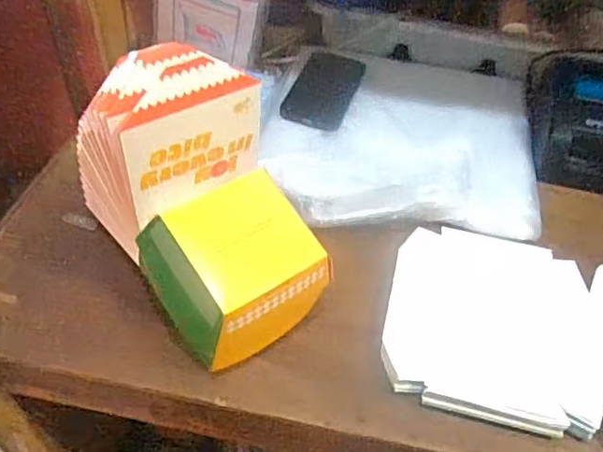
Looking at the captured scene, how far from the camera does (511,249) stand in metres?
0.531

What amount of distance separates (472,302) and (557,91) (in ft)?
1.032

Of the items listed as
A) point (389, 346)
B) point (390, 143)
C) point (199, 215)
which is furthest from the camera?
point (390, 143)

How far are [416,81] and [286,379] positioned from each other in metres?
0.423

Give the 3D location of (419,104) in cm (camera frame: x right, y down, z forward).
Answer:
(14.5, -15.0, 67.0)

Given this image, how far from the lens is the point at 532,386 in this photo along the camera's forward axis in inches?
17.14

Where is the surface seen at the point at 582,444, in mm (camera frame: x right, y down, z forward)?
(215, 168, 411)

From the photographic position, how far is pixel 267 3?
2.182 feet

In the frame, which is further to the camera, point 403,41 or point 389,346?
point 403,41

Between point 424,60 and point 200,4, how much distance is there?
0.287 metres

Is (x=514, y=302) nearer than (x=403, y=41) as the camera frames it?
Yes

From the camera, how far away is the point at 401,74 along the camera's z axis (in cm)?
69.8

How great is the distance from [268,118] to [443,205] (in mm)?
221

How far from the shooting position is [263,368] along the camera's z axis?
453mm

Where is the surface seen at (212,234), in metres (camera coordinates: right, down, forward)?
(-0.065, 0.006, 0.408)

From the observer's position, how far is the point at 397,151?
61.8cm

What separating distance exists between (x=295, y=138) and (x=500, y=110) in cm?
25.7

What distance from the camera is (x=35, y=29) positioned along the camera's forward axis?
97.3 centimetres

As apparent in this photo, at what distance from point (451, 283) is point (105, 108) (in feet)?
1.075

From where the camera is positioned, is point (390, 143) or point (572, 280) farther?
point (390, 143)

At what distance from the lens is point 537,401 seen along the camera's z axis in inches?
16.61

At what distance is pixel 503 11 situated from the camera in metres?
0.719

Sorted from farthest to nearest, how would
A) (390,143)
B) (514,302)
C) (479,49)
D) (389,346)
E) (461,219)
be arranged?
1. (479,49)
2. (390,143)
3. (461,219)
4. (514,302)
5. (389,346)
